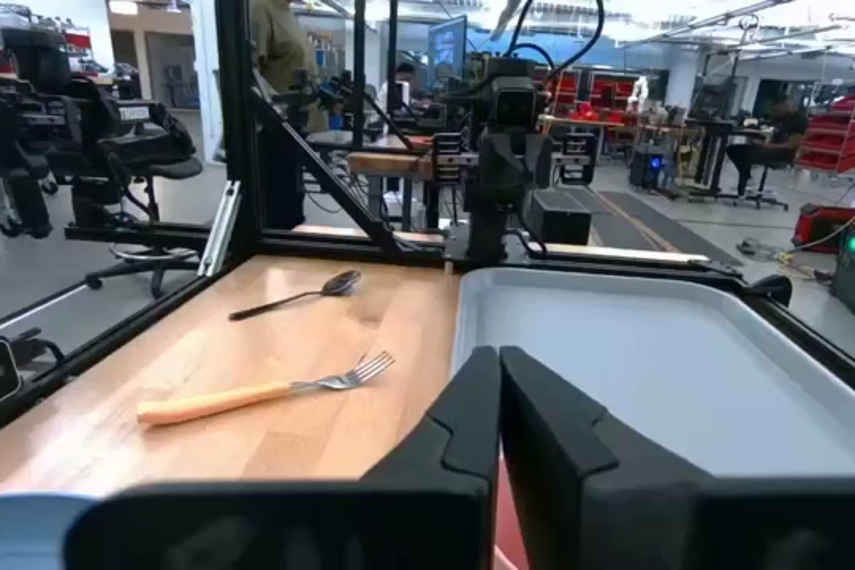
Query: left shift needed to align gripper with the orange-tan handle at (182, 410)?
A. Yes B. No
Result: A.
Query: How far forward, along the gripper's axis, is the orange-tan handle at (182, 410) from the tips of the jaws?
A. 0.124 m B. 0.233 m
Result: B.
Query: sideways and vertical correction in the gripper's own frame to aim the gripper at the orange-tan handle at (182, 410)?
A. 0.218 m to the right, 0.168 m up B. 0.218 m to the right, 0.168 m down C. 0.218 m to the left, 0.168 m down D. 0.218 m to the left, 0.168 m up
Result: C.
